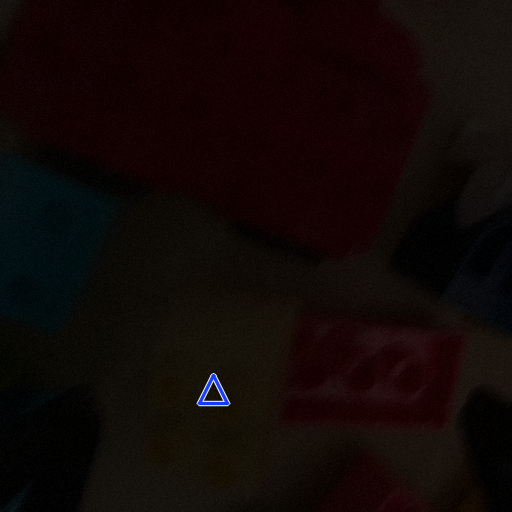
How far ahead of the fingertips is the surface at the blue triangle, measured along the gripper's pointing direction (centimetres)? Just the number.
0.8
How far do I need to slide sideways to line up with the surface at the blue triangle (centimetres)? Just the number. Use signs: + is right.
-1.6
